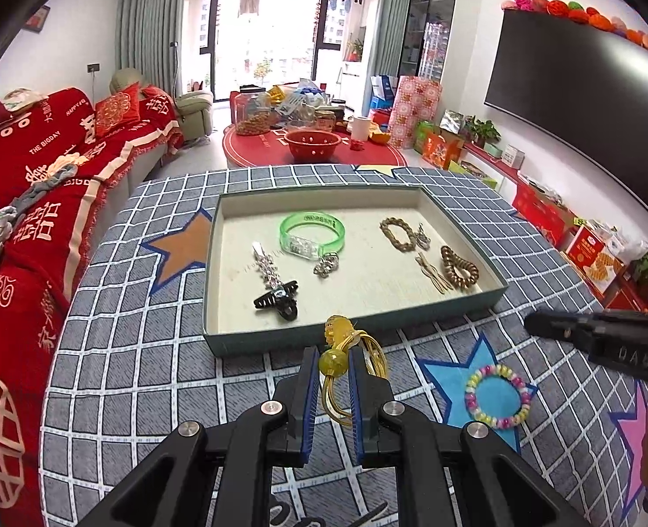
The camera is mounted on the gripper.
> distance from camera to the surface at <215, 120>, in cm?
304.8 centimeters
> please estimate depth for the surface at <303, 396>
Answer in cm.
8.0 centimeters
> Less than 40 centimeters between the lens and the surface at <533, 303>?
yes
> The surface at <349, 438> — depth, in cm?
15.7 centimeters
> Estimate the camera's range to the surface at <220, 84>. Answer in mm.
3562 millimeters
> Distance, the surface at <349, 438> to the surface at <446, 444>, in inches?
4.8 inches
